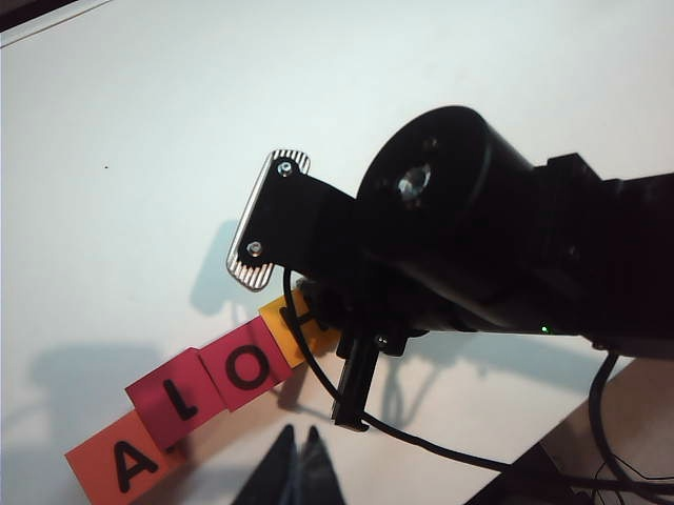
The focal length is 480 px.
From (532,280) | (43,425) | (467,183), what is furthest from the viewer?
(43,425)

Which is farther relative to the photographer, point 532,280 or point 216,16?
point 216,16

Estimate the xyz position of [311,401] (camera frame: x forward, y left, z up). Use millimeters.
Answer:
(392, 29, -121)

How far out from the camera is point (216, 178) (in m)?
0.43

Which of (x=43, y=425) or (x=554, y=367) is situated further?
(x=554, y=367)

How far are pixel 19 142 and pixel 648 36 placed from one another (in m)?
0.64

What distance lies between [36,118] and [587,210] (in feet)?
1.49

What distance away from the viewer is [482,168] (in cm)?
14.8

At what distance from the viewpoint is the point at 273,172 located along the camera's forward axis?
0.797 feet

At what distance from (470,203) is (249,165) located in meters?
0.32

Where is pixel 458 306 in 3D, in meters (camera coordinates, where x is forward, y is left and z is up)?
(0.226, -0.053, -0.025)

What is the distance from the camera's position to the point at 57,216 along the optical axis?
1.332ft

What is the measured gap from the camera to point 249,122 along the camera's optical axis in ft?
1.47

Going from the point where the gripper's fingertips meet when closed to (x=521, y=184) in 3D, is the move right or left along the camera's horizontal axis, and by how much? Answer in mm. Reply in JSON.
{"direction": "right", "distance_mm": 67}

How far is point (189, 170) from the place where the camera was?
1.406ft

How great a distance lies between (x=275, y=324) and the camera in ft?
1.17

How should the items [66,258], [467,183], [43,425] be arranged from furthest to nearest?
1. [66,258]
2. [43,425]
3. [467,183]

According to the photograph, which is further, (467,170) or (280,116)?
(280,116)

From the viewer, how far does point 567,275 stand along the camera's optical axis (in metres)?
0.17

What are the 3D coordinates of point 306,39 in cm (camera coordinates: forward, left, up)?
(47.5, 3.9, 21.2)

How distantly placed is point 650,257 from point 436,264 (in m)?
0.07

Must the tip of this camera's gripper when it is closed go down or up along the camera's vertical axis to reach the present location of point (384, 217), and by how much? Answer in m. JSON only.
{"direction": "up", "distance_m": 0.051}

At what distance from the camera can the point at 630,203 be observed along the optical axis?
181mm

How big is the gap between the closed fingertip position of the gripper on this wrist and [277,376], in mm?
261

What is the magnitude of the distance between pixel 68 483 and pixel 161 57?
371 millimetres

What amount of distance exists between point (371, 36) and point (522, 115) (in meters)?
0.17

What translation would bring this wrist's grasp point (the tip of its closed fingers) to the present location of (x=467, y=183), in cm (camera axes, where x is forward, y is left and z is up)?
(5.6, -4.7, 6.0)
